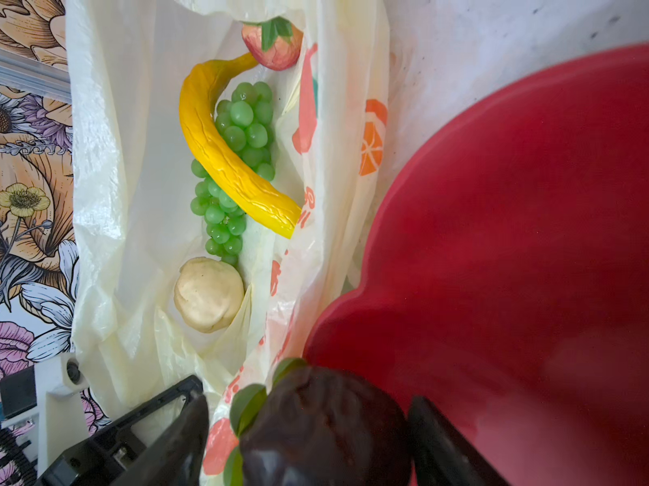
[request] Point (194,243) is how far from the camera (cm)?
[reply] It's about 29.3 cm away.
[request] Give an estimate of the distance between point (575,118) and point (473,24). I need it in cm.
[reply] Looks like 9.1 cm.
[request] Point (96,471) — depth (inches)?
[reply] 6.8 in.
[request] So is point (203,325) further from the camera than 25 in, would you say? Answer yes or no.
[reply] no
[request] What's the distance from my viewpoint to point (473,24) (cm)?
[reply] 12.8 cm, roughly.
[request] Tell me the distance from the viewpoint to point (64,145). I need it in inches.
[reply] About 20.8 in.
